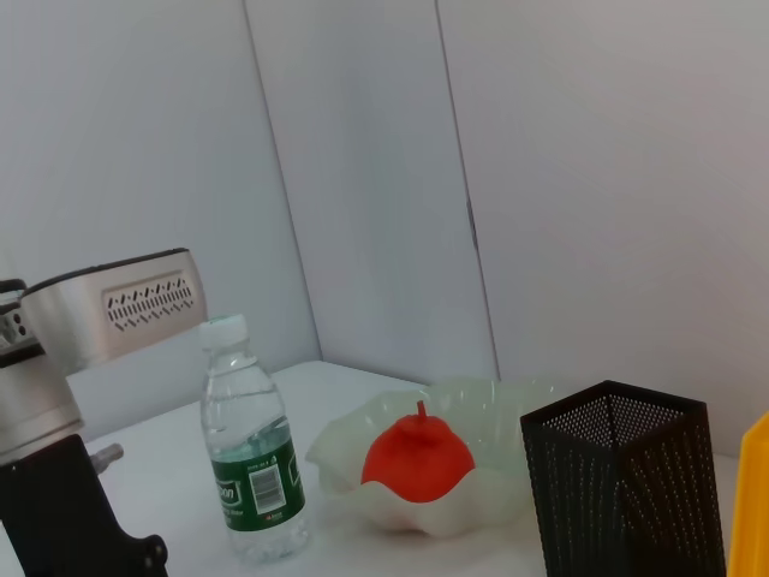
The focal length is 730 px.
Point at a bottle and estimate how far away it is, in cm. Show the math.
Pixel: (252, 456)
Edge pixels: (207, 448), (290, 428)
Size in the image = sqrt((290 - 207)^2 + (448 - 428)^2) = 85 px
Physical size: about 6.0 cm
Distance = focal length * physical size / size in the image = 730 * 6.0 / 85 = 51.5 cm
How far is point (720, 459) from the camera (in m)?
0.556
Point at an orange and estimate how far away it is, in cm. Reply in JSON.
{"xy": [417, 458], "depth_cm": 53.3}
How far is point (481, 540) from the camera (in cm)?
51.0
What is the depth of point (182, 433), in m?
0.864
